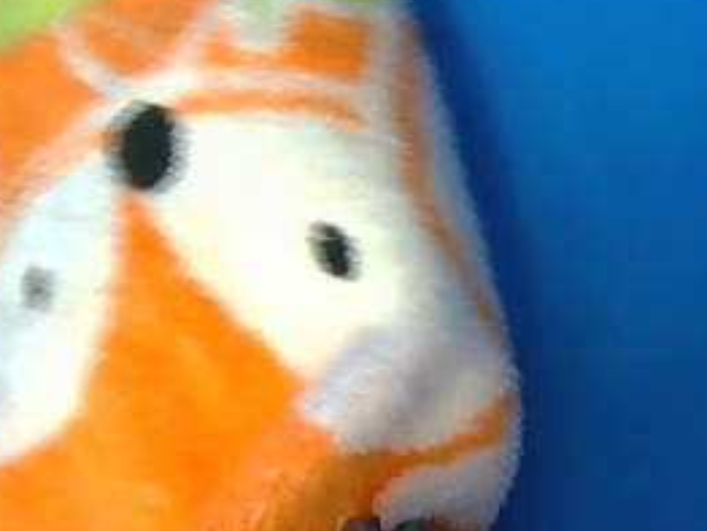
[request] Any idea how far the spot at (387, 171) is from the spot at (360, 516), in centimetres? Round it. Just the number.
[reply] 5
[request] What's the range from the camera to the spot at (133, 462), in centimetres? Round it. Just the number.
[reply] 17
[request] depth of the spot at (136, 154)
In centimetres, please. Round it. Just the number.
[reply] 17
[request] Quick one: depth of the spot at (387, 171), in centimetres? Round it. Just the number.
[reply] 14
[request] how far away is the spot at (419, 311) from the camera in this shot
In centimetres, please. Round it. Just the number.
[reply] 14
